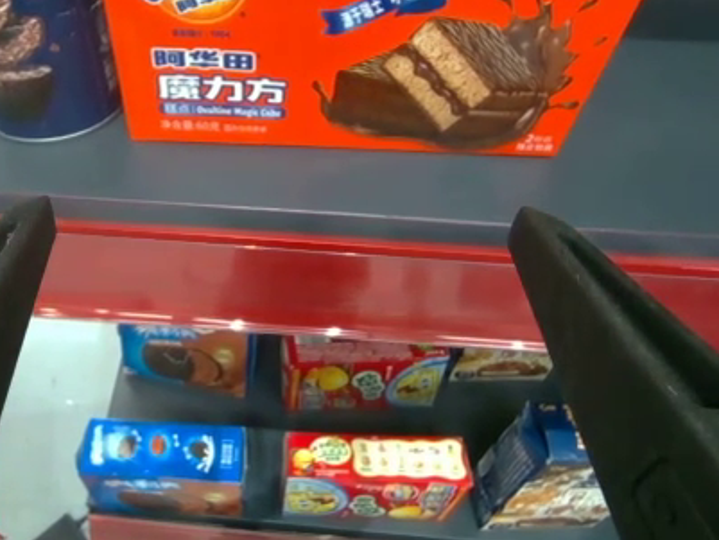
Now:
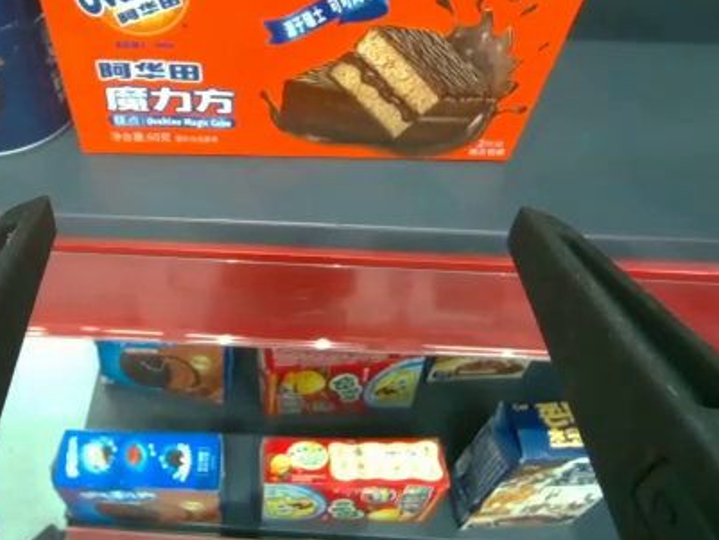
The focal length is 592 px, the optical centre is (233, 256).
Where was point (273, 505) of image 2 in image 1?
[294, 499]
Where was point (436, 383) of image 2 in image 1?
[458, 382]
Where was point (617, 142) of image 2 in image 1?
[665, 140]
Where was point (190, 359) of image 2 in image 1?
[214, 353]
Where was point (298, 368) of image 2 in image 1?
[321, 364]
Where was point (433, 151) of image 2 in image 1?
[480, 145]
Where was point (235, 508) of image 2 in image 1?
[257, 501]
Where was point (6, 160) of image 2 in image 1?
[55, 145]
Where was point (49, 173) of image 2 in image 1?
[97, 159]
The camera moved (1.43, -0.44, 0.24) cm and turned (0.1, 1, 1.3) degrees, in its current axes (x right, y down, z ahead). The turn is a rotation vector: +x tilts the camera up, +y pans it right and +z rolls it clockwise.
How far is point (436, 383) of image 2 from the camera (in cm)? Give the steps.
In image 1: (458, 382)
Lens distortion: small
Corrected for the turn = (458, 382) rotated by (-0.1, -1, -1.3) degrees = (449, 377)
Parallax in x = 449 - 436 = 13 px
Pixels from centre = 449 - 233 = 216 px
Depth = (focal length * move right - pixels from centre * move ahead) / parallax = (592 * 1.43 - 216 * 0.24) / 13 = (846.56 - 51.84) / 13 = 794.72 / 13 = 61.1 cm
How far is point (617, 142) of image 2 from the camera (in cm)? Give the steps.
In image 1: (665, 140)
Lens distortion: small
Corrected for the turn = (665, 140) rotated by (-0.1, -1, -1.3) degrees = (647, 133)
Parallax in x = 647 - 617 = 30 px
Pixels from centre = 647 - 233 = 414 px
Depth = (focal length * move right - pixels from centre * move ahead) / parallax = (592 * 1.43 - 414 * 0.24) / 30 = (846.56 - 99.36) / 30 = 747.2 / 30 = 24.9 cm
